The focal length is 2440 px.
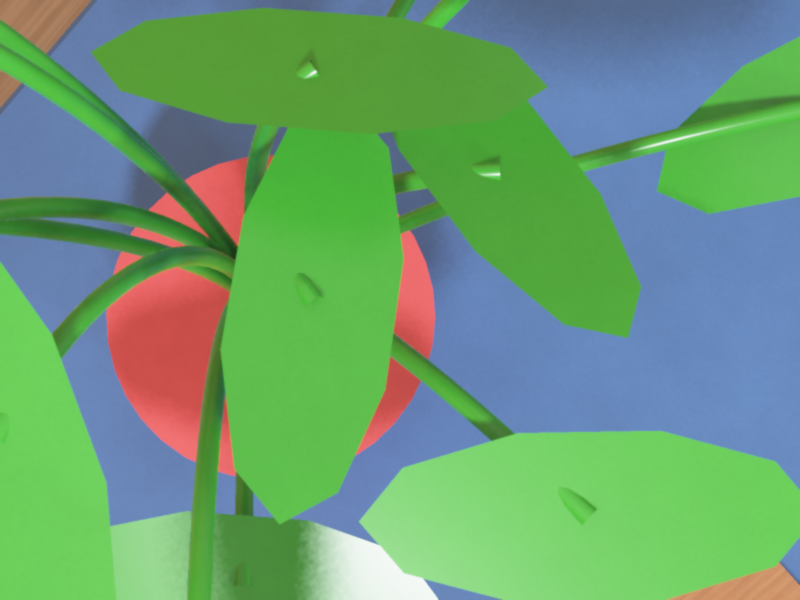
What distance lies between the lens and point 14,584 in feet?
1.328

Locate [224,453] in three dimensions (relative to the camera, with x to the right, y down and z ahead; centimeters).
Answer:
(-4.5, 4.0, 63.2)

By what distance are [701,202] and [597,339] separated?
0.186 metres

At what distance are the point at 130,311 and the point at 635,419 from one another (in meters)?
0.160

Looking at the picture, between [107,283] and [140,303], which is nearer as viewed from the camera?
[107,283]

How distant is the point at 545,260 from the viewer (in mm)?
461

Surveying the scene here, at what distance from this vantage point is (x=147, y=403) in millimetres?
634

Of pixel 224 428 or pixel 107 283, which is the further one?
pixel 224 428

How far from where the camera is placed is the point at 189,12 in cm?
73.2

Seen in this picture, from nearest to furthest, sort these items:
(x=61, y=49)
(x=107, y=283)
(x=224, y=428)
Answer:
1. (x=107, y=283)
2. (x=224, y=428)
3. (x=61, y=49)

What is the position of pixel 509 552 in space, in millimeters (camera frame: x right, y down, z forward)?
(20, 46, 441)

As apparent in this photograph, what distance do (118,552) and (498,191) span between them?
12.1 cm

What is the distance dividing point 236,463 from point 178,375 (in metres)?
0.212

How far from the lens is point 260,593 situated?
1.710 ft

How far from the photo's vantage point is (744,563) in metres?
0.444

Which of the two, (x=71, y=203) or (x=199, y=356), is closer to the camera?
(x=71, y=203)

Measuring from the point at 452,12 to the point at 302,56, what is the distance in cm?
4.6

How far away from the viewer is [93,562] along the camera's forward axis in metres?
0.402

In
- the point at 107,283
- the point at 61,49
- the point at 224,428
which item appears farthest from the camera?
the point at 61,49

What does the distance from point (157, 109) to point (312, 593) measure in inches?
9.61

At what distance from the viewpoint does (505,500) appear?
441 mm

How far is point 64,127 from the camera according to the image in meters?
0.726

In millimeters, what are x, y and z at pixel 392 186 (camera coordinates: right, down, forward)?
(-1, -21, 453)
